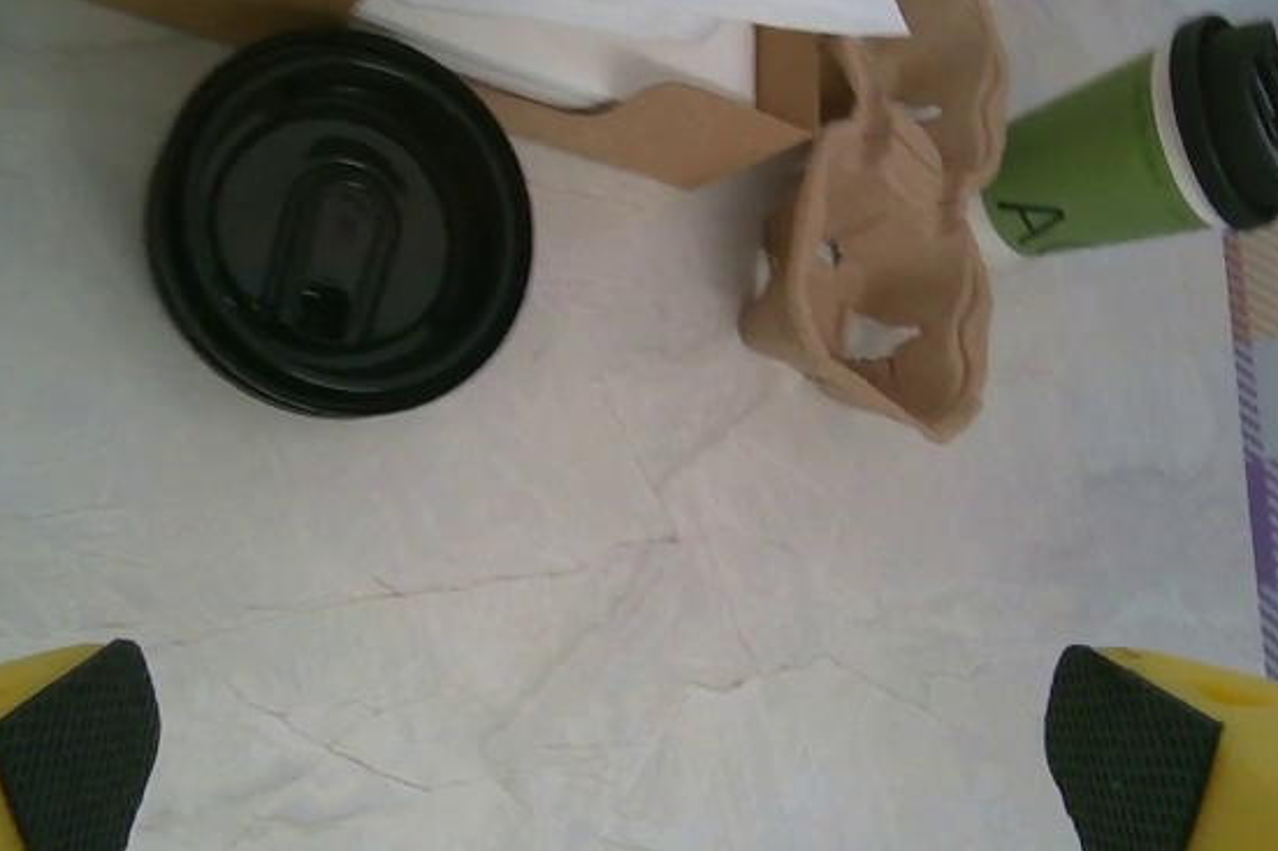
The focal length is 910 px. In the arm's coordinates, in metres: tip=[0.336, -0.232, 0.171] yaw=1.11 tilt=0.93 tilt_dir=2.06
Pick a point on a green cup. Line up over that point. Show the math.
Green cup: pixel (1188, 140)
Where the gripper would land: (194, 641)
Gap right in the picture: about 0.307 m
Gap up in the picture: about 0.173 m
Picture right, in the arm's axes = (cos(yaw), sin(yaw)) = (cos(1.11), sin(1.11)) = (0.445, 0.896)
Picture up, in the arm's axes = (-sin(yaw), cos(yaw)) = (-0.896, 0.445)
Move = gap right * picture right + gap up * picture up = 0.307 * (0.445, 0.896) + 0.173 * (-0.896, 0.445) = (-0.018, 0.352) m
Goal = tip + move = (0.336, -0.232) + (-0.018, 0.352) = (0.318, 0.120) m
Length of the move = sqrt((-0.018)^2 + 0.352^2) = 0.352 m
Lined up before the move (within 0.02 m)? 0.352 >= 0.02, so no
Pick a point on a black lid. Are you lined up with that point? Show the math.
Black lid: pixel (342, 209)
Where the gripper would land: (194, 641)
Gap right in the picture: about 0.018 m
Gap up in the picture: about 0.103 m
Picture right, in the arm's axes = (cos(yaw), sin(yaw)) = (cos(1.11), sin(1.11)) = (0.445, 0.896)
Picture up, in the arm's axes = (-sin(yaw), cos(yaw)) = (-0.896, 0.445)
Move = gap right * picture right + gap up * picture up = 0.018 * (0.445, 0.896) + 0.103 * (-0.896, 0.445) = (-0.084, 0.062) m
Goal = tip + move = (0.336, -0.232) + (-0.084, 0.062) = (0.252, -0.170) m
Length of the move = sqrt((-0.084)^2 + 0.062^2) = 0.104 m
Lined up (within 0.02 m)? 0.104 >= 0.02, so no
